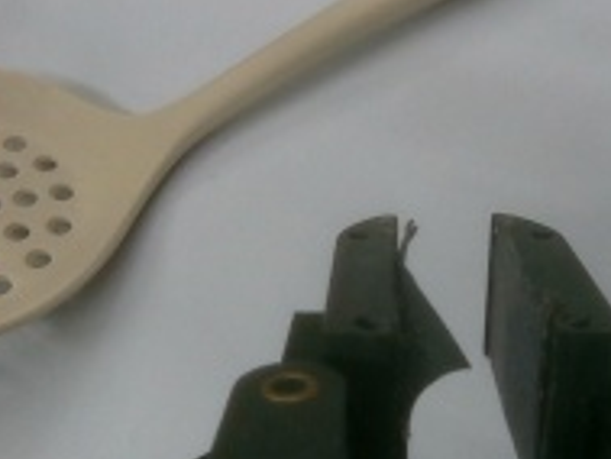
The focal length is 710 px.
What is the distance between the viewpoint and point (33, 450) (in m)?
0.218

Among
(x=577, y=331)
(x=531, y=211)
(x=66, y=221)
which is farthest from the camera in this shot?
(x=66, y=221)

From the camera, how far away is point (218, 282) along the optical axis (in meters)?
0.216

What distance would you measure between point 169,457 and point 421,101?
4.98 inches

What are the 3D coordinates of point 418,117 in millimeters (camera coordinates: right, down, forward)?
(35, -34, 211)

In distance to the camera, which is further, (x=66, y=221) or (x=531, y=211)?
(x=66, y=221)

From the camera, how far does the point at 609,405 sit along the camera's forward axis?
0.071 meters

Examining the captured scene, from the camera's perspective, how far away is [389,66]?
0.222 metres

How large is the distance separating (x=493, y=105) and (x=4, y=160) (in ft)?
0.529

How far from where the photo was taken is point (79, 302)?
0.764ft

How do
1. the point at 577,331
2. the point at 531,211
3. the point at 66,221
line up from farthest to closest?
the point at 66,221 → the point at 531,211 → the point at 577,331

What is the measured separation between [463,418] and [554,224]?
0.056 m

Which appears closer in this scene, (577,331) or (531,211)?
(577,331)

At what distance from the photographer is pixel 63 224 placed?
0.236 meters

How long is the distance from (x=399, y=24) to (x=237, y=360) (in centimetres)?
11.8

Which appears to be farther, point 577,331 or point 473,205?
point 473,205

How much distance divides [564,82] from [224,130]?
109 millimetres

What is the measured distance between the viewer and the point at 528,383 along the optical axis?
0.078 m

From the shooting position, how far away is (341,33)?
228 millimetres

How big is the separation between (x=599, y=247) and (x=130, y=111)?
165 mm

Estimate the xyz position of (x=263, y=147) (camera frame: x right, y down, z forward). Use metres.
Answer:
(-0.013, -0.026, 0.228)

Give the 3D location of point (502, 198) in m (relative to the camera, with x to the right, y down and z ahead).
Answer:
(0.055, -0.009, 0.191)

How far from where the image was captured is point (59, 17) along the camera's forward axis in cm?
28.7
